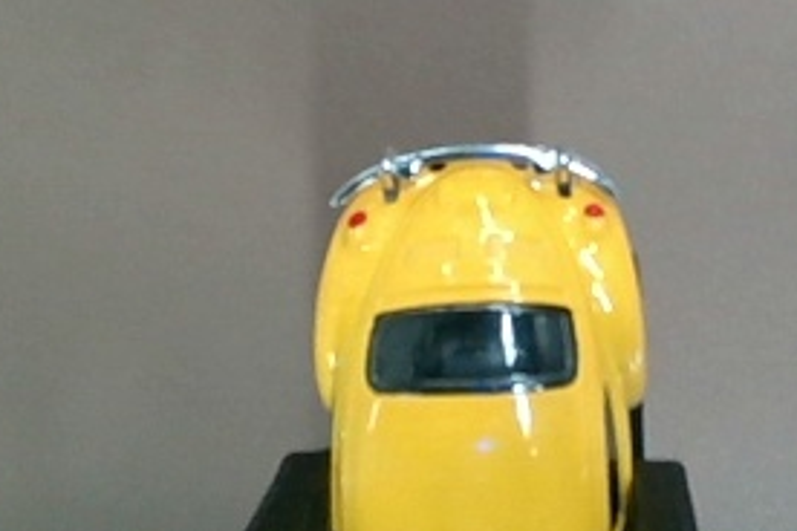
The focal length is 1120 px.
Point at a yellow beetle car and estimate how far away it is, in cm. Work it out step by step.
Position in the image: (477, 327)
Edges: (333, 474), (633, 474)
Size in the image = 633 - 333 = 300 px
Actual size: about 3.8 cm
Distance from the camera = focal length * actual size / size in the image = 1120 * 3.8 / 300 = 14.2 cm
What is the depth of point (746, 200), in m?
0.253
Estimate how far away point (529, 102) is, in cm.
25.0
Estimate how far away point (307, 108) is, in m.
0.250
